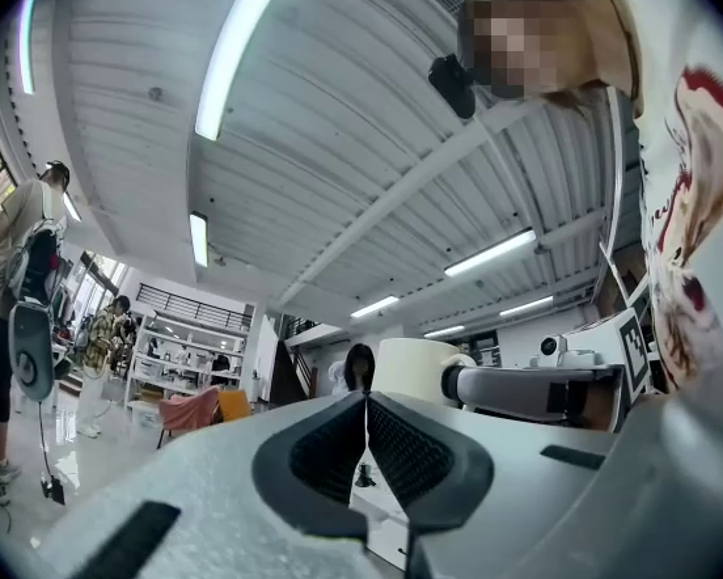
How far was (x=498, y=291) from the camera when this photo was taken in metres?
3.811

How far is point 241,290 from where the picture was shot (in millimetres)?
4140

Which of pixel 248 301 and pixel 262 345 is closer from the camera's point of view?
pixel 248 301

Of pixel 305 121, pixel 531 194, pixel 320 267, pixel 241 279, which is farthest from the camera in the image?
pixel 241 279

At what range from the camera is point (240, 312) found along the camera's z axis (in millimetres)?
8499

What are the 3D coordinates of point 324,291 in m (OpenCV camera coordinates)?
(-0.782, 0.040, 4.096)

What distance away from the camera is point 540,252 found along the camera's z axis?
1.986 metres

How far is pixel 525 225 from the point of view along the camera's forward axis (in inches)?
83.86

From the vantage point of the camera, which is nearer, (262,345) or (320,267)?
(320,267)

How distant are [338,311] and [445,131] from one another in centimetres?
436.2

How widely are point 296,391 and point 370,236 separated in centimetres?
610.9

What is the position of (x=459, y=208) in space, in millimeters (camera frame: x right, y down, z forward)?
(1124, -944, 2070)

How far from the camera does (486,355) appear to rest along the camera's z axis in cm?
517.5

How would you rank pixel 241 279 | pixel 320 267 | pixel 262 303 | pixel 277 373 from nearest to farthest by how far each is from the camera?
1. pixel 320 267
2. pixel 241 279
3. pixel 262 303
4. pixel 277 373

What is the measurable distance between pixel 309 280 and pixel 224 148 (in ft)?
7.668

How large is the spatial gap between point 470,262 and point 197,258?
374.9 centimetres

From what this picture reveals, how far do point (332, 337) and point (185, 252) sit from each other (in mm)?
4494

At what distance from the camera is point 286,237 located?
264.1 cm

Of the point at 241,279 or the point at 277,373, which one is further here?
the point at 277,373

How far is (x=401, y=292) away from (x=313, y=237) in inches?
85.47

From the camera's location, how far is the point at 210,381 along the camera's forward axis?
12.146ft

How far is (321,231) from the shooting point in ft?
8.310

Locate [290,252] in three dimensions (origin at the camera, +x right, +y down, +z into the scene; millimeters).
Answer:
(-1097, -579, 2932)
